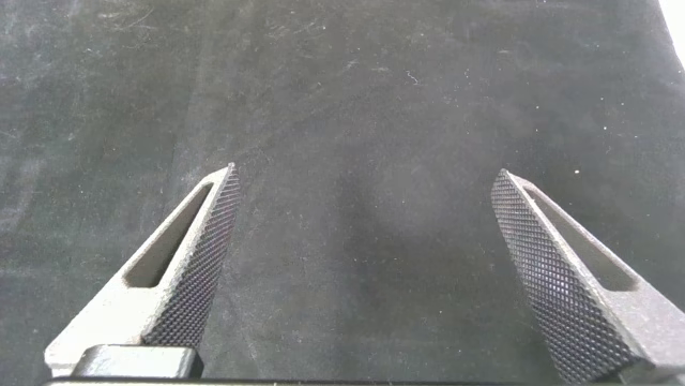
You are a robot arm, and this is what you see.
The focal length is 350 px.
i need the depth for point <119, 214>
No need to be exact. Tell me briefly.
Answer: Maybe 0.20 m.
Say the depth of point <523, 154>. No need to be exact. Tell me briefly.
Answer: It's 0.23 m away.
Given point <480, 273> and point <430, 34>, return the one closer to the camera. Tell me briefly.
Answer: point <480, 273>
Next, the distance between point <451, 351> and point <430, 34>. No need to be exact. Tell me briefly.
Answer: ~0.22 m
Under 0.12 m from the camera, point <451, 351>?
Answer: no
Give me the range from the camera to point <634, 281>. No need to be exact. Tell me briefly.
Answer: The camera is 0.08 m from point <634, 281>.
